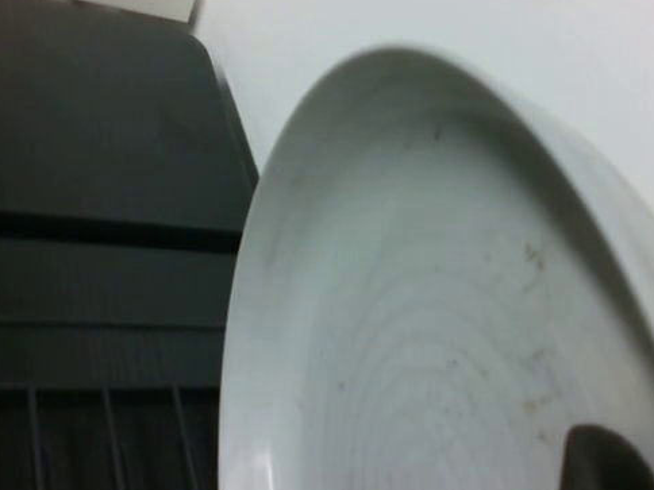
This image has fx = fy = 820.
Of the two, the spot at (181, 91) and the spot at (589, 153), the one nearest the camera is the spot at (589, 153).
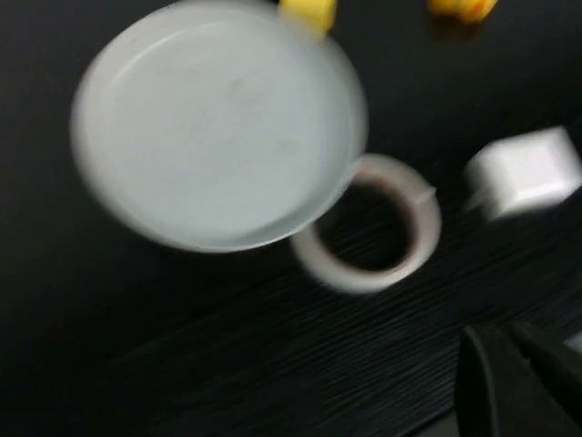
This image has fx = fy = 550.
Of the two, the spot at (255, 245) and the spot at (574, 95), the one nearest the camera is the spot at (255, 245).
